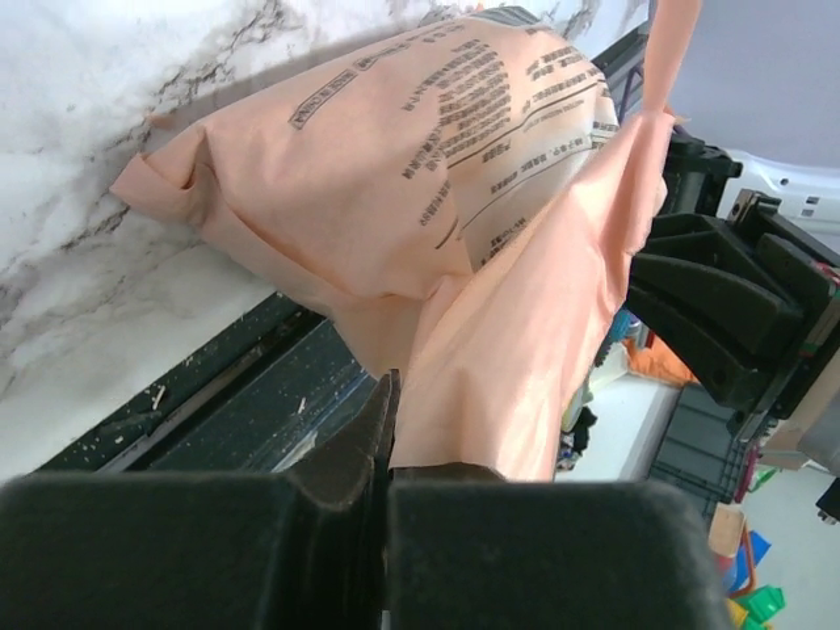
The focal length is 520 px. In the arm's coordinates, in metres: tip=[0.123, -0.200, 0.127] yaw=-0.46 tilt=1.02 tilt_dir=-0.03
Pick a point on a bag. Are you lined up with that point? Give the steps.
Bag: pixel (418, 187)
Spot straight below the gripper: (171, 290)
Offset right in the image: about 0.037 m
Offset up in the image: about 0.046 m
Image right, in the arm's axes = (cos(yaw), sin(yaw)) = (cos(-0.46), sin(-0.46)) = (0.896, -0.444)
Image up, in the arm's axes = (-sin(yaw), cos(yaw)) = (0.444, 0.896)
Move = offset right * image right + offset up * image up = 0.037 * (0.896, -0.444) + 0.046 * (0.444, 0.896) = (0.054, 0.025) m
New position = tip + move = (0.123, -0.200) + (0.054, 0.025) = (0.177, -0.175) m
Length of the move = sqrt(0.054^2 + 0.025^2) = 0.060 m
Lined up (within 0.02 m)? 0.060 >= 0.02, so no
